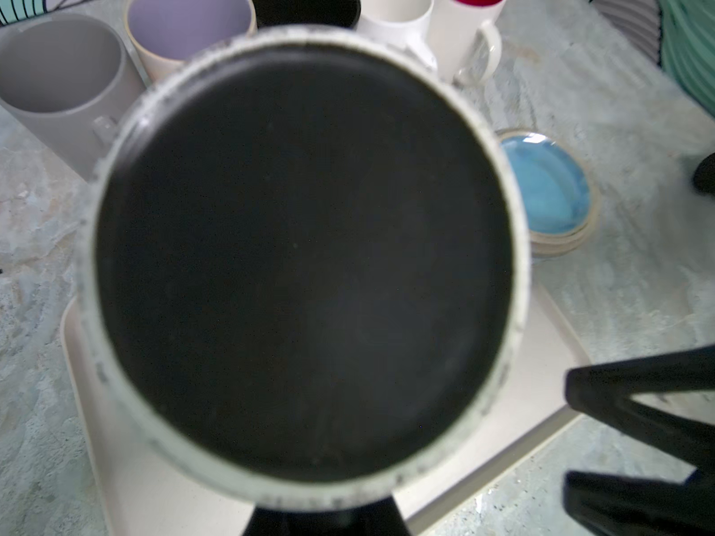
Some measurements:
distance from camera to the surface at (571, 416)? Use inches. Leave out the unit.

10.4

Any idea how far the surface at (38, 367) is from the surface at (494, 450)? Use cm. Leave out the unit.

37.0

